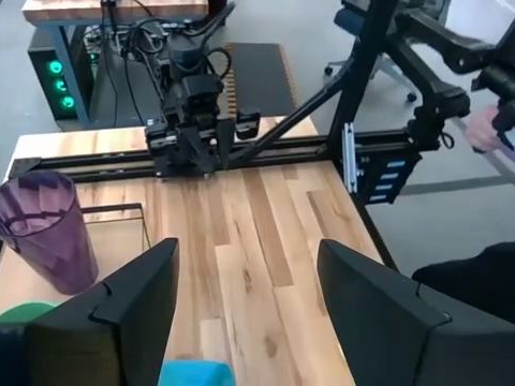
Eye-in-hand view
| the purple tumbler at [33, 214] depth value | 390 mm |
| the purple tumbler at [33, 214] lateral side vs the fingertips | left |
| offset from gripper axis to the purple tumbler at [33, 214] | left: 225 mm, down: 98 mm |
